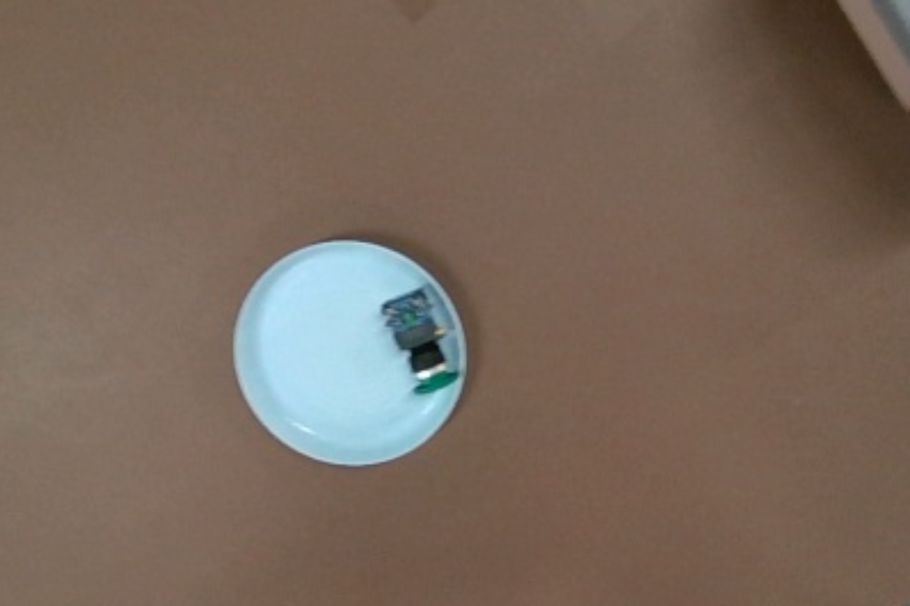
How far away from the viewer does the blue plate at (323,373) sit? Somewhere near 72.7 centimetres.
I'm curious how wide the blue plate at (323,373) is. Approximately 18.6 centimetres.
